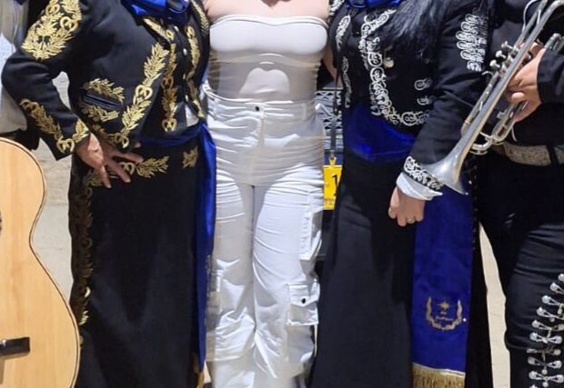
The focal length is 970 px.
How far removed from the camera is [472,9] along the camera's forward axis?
8.56 feet

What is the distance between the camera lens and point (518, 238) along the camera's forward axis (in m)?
2.55

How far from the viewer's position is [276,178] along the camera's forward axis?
307 cm

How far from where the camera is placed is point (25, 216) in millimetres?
2478

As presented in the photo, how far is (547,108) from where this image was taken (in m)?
2.44

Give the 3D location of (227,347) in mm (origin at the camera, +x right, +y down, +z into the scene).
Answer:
(-180, 511, 3214)

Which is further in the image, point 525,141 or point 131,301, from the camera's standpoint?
point 131,301

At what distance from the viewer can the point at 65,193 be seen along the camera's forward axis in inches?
254

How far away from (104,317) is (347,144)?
91 cm

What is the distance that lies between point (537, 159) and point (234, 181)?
0.99 metres

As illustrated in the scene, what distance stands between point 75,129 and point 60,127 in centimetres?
4

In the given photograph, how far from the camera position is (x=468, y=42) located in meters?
2.60

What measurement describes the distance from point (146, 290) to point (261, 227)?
0.42 m

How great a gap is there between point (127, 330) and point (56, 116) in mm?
728

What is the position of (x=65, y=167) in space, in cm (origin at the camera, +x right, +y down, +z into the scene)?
(-156, -19, 698)

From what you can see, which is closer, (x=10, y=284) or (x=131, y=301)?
(x=10, y=284)

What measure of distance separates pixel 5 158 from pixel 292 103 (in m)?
0.96

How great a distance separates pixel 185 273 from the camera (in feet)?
9.99

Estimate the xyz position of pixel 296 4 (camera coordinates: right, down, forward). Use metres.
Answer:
(0.04, -0.59, 3.01)

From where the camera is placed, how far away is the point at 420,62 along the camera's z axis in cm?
265
